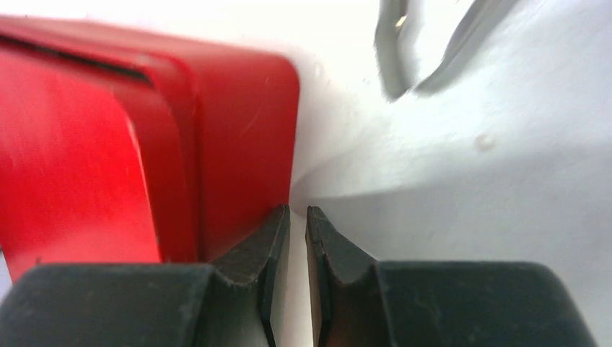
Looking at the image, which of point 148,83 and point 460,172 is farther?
point 460,172

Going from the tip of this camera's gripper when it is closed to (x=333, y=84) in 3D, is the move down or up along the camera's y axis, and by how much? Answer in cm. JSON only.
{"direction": "up", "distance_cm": 5.4}

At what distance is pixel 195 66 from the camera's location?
9.3 centimetres

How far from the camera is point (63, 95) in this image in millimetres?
96

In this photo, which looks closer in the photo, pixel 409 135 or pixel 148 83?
pixel 148 83

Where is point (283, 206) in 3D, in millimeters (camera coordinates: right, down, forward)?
(-9, 15, 144)

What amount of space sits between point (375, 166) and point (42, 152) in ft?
0.436

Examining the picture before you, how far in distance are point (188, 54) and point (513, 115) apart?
105 millimetres

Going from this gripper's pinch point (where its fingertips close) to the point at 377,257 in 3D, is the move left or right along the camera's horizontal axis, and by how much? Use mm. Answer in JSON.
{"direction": "right", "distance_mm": 36}

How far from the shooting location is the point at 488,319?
3.0 centimetres

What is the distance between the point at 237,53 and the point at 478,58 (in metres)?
0.084

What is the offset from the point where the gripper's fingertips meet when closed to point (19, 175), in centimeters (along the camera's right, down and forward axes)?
(-13.5, -1.7, 0.1)

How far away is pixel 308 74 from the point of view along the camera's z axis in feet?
0.432

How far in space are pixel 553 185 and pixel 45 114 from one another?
17.1 cm

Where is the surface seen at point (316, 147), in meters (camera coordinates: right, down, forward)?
(0.006, -0.011, 0.141)

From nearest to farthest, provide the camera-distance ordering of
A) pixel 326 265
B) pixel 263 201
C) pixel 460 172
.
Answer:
pixel 326 265 → pixel 460 172 → pixel 263 201

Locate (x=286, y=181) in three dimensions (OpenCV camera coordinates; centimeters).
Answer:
(-0.8, 0.4, 14.7)

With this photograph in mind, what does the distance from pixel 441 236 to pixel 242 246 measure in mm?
77

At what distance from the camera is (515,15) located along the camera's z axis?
0.294 feet

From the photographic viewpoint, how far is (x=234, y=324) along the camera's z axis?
1.98 inches

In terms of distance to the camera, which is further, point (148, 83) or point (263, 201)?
point (263, 201)

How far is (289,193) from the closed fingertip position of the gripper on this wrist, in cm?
1.0

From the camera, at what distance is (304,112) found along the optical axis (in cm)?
13.8

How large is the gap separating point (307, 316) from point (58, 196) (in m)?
0.135

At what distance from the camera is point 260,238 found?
0.328 feet

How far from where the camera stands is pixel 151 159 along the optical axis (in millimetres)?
81

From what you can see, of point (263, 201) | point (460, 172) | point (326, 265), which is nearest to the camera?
point (326, 265)
